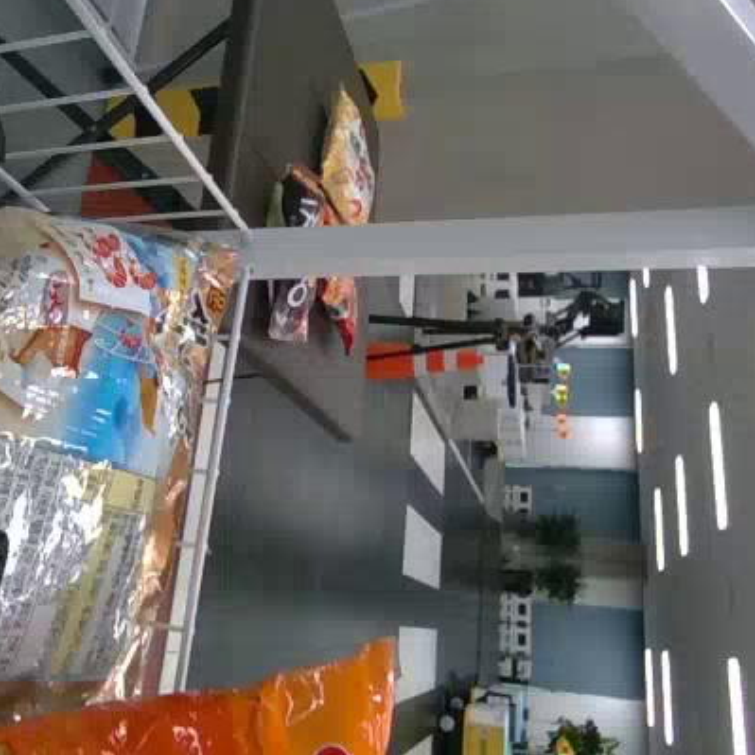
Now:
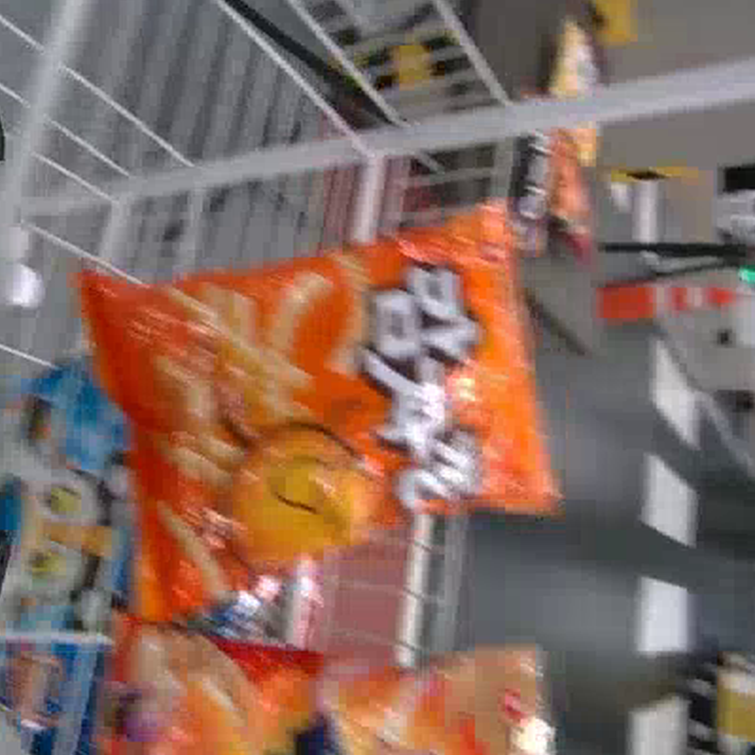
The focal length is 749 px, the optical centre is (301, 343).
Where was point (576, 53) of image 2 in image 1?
[349, 125]
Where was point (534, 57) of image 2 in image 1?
[305, 126]
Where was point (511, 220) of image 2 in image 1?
[278, 314]
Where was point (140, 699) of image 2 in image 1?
out of view
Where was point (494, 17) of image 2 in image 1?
[263, 78]
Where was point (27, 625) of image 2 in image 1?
out of view
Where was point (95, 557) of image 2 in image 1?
out of view
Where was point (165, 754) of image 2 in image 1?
out of view
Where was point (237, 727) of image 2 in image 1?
out of view
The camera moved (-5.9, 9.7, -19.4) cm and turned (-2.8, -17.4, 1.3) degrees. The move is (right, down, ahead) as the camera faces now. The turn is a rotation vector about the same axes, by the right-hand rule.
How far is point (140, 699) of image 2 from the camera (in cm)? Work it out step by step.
Same point in image 1: out of view, so can't triangulate
Depth by eye ≈ 33.3 cm
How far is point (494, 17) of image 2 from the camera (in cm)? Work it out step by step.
Same point in image 1: (263, 78)
Lens distortion: small
With the camera's turn undone = (263, 78) rotated by (2.8, 17.4, -1.3) degrees = (489, 25)
Disparity in y = 25 − 17 = 8 px, too small to triangulate
Depth by eye ≈ 119.9 cm
